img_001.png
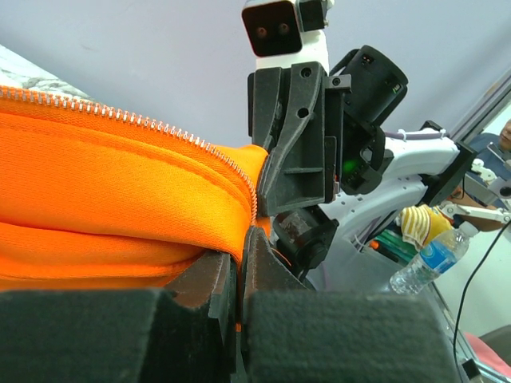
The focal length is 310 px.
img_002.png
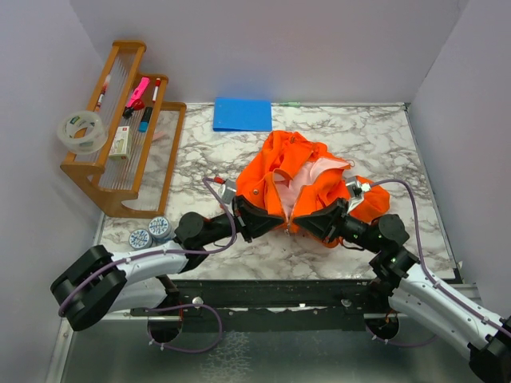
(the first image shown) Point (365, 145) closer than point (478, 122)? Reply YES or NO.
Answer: YES
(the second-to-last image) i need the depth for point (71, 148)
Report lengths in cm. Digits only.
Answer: 8.7
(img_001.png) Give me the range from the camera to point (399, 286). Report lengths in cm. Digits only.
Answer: 73.3
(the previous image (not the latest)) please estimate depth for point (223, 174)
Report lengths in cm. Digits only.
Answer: 11.2
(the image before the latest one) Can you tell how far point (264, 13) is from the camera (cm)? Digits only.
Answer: 23.7
